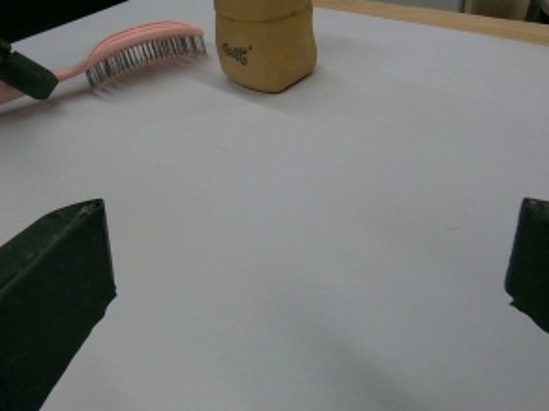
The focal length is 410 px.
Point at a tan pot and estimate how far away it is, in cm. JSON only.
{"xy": [265, 12], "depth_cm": 28.5}
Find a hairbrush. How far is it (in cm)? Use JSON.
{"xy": [162, 40], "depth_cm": 39.6}
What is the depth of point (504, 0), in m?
1.500
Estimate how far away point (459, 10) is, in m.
1.347
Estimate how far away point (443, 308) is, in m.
0.167
